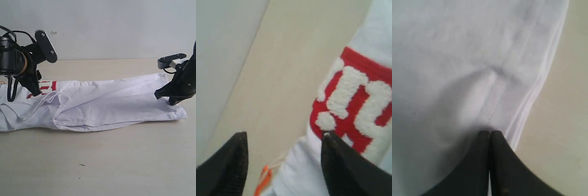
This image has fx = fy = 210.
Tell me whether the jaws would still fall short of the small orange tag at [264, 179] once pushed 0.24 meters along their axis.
no

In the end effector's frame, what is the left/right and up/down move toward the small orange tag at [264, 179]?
left by 0.03 meters, then down by 0.17 meters

